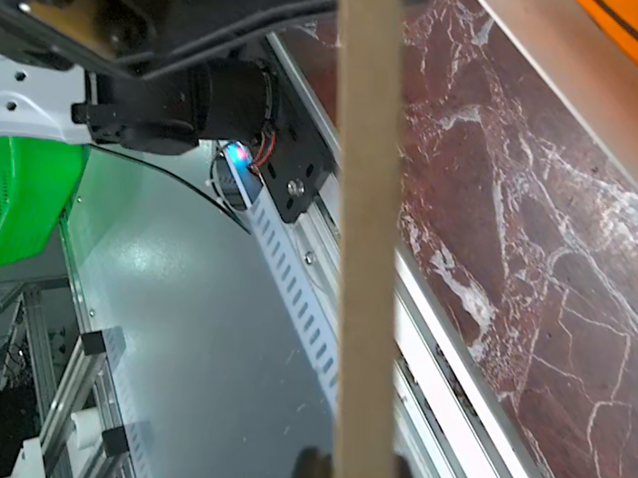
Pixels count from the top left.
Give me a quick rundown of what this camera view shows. A long tan bar runs top to bottom through the middle of the view, close to the camera and a bit blurry. To its left are a grey panel, a perforated light strip, black hardware with a small glowing light, and something bright green at the edge. To its right, past metal rails, is a reddish-brown surface with white marble-like veins.
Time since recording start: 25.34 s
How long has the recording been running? The recording has been running for 25.34 s.
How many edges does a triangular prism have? A triangular prism has nine edges.
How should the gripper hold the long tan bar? Across its narrow width, with gentle, even pressure.
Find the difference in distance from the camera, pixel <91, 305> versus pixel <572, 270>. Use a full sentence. The distance from the camera to pixel <91, 305> exceeds that to pixel <572, 270> by 60.9 cm.
